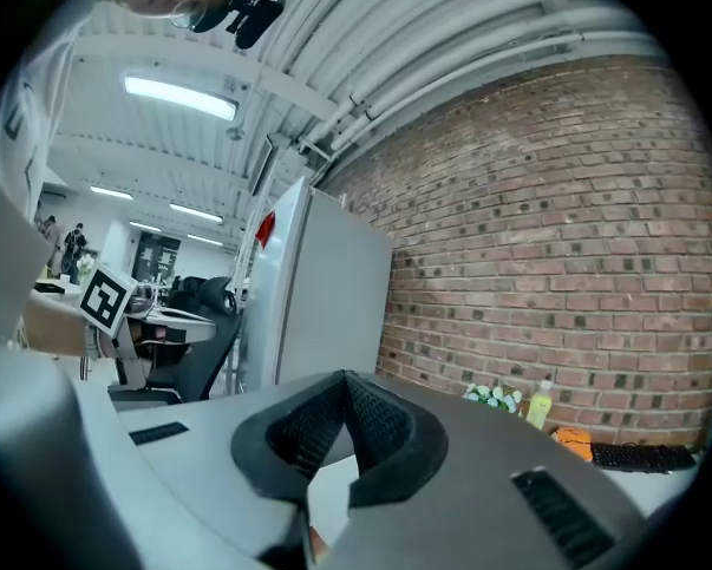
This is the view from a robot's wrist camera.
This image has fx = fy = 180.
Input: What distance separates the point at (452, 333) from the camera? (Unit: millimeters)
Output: The camera is 657 millimeters from the point at (452, 333).
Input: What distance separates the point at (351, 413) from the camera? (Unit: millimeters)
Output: The camera is 95 millimeters from the point at (351, 413).
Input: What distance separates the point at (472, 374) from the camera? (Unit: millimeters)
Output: The camera is 558 millimeters from the point at (472, 374).
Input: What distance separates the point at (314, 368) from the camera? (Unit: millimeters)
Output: The camera is 591 millimeters from the point at (314, 368).
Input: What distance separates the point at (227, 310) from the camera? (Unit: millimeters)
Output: The camera is 651 millimeters from the point at (227, 310).
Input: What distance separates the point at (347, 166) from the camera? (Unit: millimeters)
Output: The camera is 1633 millimeters from the point at (347, 166).
